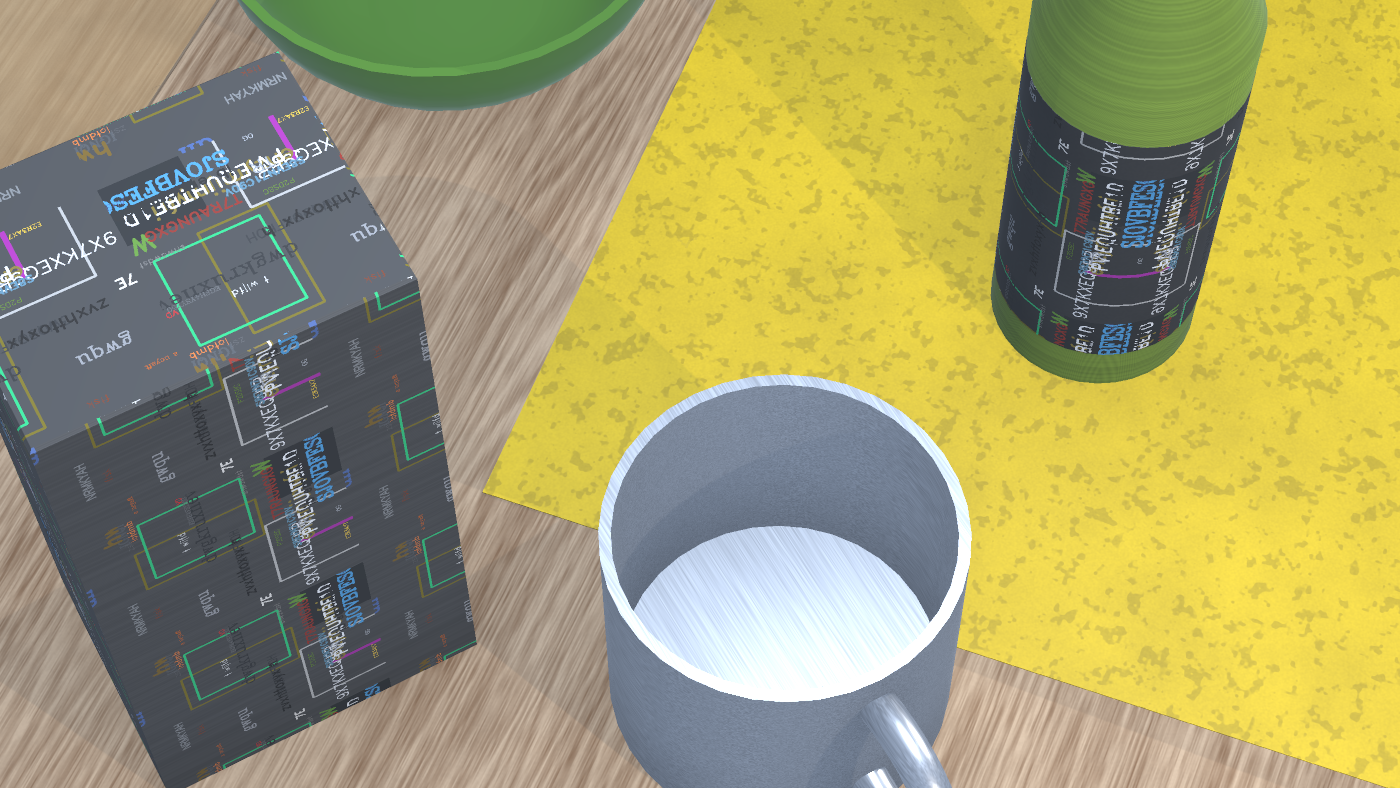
From where the picture was taken, the box at (227, 419) is about 0.607 m away.
Checking point (246, 89) against point (641, 247), the farther from the camera turns out to be point (641, 247).
Measured from the camera, point (886, 479) is 0.722 m away.
The segment joining the box at (227, 419) and point (246, 89) has a length of 0.076 m.
